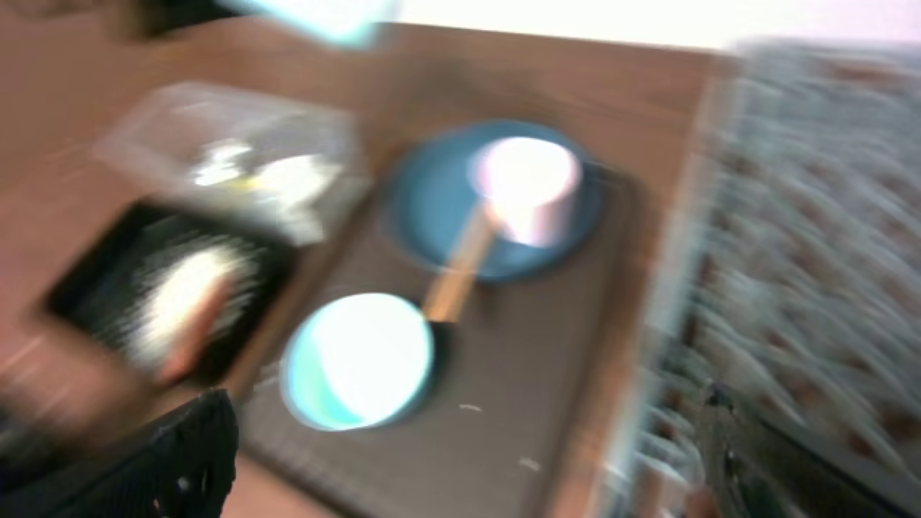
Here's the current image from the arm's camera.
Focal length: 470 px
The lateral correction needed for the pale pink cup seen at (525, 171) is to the right.
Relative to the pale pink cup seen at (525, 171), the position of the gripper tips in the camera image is lower.
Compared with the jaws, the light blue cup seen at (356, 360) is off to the left.
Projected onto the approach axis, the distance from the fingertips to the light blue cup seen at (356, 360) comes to 287 millimetres.
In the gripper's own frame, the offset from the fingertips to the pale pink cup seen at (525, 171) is 61 millimetres right, 36 millimetres down and 352 millimetres forward.
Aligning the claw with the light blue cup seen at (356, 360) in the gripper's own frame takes 96 millimetres left and 200 millimetres down.
